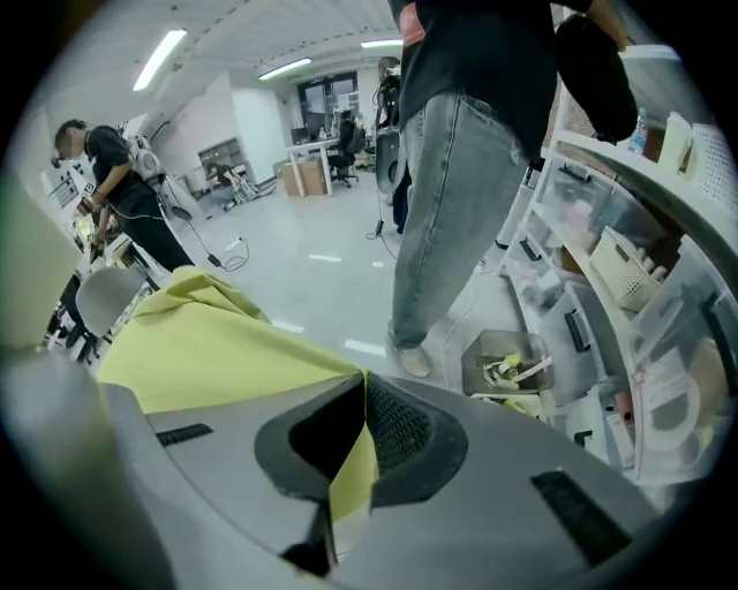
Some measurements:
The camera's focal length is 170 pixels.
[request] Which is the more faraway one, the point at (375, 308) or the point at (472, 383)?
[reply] the point at (375, 308)
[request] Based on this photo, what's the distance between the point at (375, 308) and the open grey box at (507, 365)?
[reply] 781 mm
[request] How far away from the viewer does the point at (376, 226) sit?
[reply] 1676 mm
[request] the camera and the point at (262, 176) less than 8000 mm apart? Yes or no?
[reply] yes
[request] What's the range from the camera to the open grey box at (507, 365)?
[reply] 684 mm
